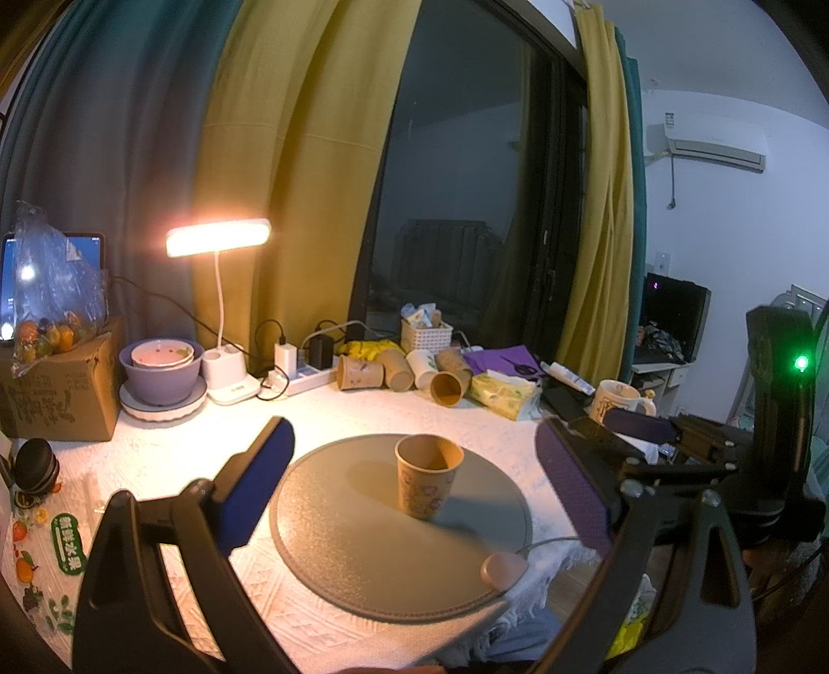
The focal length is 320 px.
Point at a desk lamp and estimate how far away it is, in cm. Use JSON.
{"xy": [228, 380], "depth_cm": 52.9}
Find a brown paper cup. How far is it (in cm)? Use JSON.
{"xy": [355, 373], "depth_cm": 62.5}
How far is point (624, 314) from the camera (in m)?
1.114
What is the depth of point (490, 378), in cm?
62.1
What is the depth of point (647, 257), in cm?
163.8
